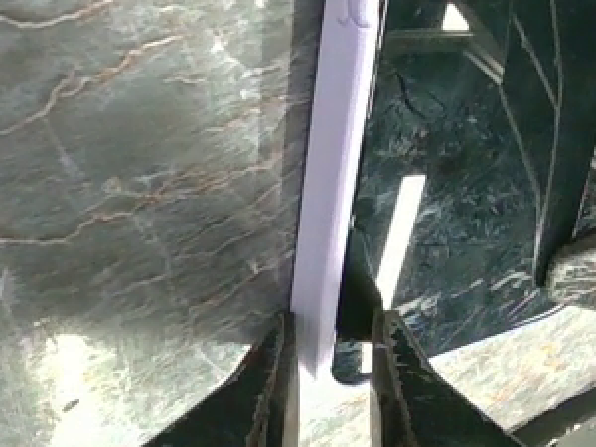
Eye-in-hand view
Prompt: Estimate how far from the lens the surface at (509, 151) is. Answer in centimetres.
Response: 14.4 centimetres.

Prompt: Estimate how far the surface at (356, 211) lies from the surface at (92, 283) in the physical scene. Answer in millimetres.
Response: 44 millimetres.

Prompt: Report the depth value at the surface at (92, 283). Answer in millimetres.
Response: 118 millimetres.

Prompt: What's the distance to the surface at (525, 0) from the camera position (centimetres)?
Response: 12.4 centimetres.

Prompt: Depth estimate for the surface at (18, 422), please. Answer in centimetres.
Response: 12.6 centimetres.

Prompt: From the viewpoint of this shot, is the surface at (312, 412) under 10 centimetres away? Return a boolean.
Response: False

